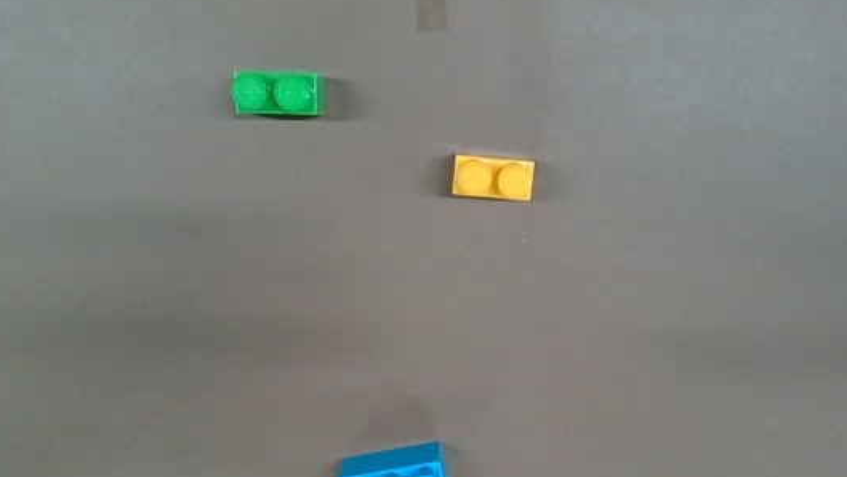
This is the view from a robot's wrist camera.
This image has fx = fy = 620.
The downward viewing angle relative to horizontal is 80°.
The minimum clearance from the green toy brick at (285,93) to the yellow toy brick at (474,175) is 10.9 centimetres.
